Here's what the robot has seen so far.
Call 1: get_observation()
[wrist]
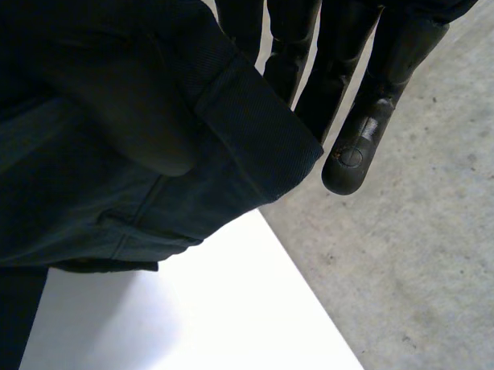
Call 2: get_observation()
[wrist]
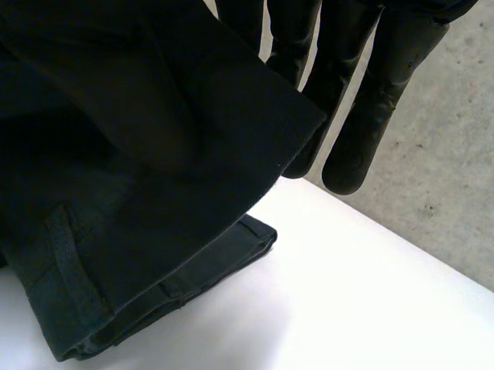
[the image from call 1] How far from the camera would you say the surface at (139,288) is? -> about 15.9 inches
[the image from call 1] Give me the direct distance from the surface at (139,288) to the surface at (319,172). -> about 17.5 inches
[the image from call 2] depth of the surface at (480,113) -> about 21.1 inches
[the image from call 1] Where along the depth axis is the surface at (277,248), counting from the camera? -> about 27.1 inches
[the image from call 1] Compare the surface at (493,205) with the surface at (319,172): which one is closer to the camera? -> the surface at (493,205)
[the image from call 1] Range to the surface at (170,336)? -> about 15.3 inches
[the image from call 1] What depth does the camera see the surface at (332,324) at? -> about 25.8 inches
